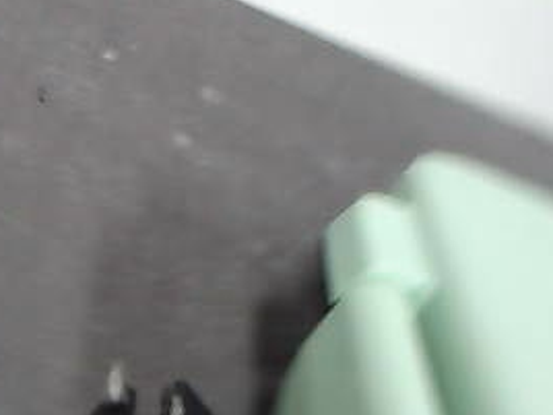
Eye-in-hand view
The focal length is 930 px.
- At what distance from the camera does the surface at <71, 21> appear? Roughly is fine. Don't use digits.
- Fifty-four centimetres
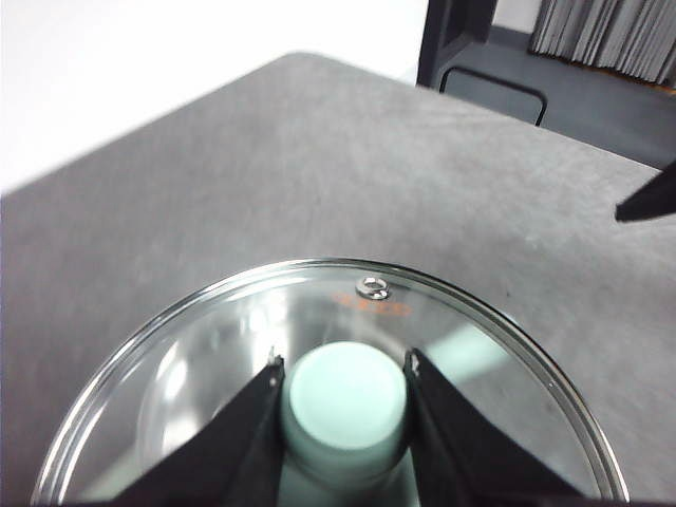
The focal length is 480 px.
- At what distance from the camera does the surface at <541, 207> appear? Roughly is fine. Don't use digits.
- Sixty-two centimetres
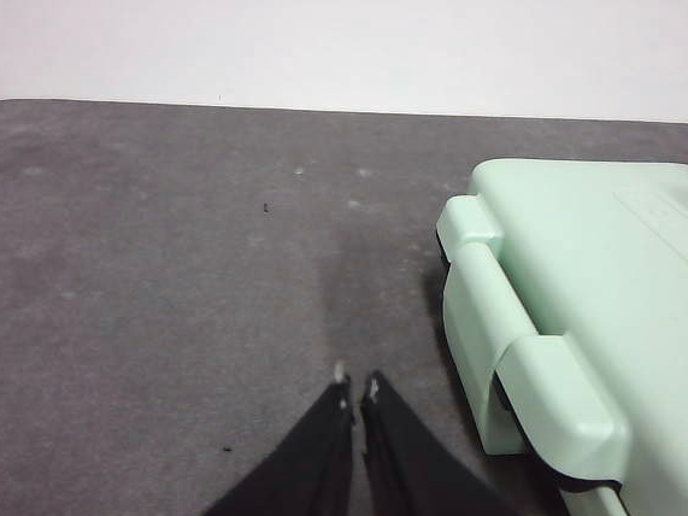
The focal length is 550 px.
- At what distance from the camera does the surface at <670, 334> appear? Roughly is fine. Don't use digits.
- Twenty centimetres
